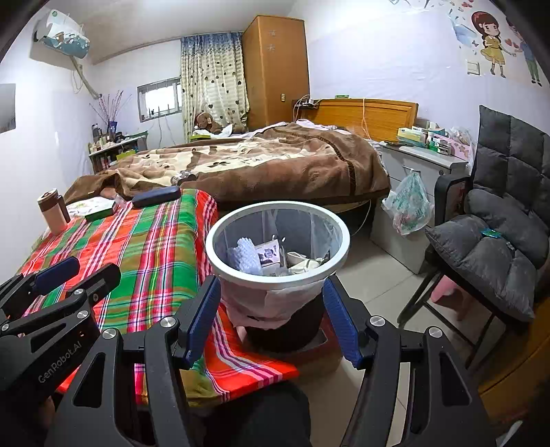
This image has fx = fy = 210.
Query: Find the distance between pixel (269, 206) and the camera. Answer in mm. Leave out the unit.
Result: 447
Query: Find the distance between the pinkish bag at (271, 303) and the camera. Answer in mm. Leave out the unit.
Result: 260
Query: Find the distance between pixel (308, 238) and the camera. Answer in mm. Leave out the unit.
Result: 443
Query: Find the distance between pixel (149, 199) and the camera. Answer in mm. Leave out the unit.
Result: 502
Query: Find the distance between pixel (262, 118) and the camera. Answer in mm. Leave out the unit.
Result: 2136
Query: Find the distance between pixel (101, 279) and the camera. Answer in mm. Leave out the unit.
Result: 105
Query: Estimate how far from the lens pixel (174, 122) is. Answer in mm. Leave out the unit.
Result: 2382
